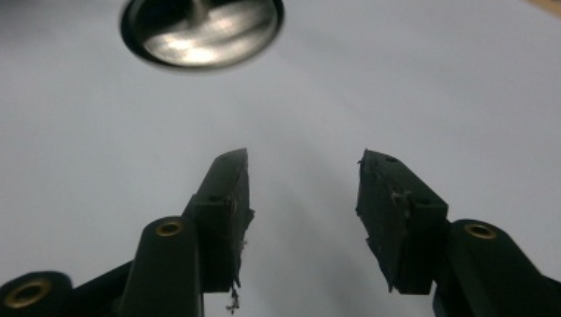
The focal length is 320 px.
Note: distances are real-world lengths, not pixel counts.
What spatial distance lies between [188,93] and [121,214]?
10.2cm

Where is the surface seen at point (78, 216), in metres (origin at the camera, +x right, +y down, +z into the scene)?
(-0.126, 0.036, 0.196)

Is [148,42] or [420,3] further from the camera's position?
[420,3]

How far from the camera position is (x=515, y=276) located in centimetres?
5.7

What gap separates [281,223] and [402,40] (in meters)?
0.20

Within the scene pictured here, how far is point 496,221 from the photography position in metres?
0.20

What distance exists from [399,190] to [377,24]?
25.5 centimetres

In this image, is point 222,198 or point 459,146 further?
point 459,146

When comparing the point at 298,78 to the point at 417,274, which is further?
the point at 298,78

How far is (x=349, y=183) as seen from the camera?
212 millimetres

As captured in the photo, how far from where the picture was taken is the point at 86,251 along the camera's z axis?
0.609ft

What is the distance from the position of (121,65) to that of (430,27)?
0.27 meters

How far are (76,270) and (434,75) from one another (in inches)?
11.29

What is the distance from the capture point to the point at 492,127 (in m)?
0.24

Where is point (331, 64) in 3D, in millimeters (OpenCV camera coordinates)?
(42, -78, 265)

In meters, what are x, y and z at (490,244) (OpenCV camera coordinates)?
(0.043, 0.017, 0.065)

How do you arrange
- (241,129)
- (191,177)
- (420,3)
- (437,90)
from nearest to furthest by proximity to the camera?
(191,177), (241,129), (437,90), (420,3)

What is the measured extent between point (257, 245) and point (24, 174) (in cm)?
16.4

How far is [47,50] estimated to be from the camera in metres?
0.27

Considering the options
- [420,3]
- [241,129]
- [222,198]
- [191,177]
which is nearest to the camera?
[222,198]

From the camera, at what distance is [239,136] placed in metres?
0.23

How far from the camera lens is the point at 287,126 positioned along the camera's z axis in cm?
23.4

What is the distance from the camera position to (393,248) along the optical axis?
0.256ft
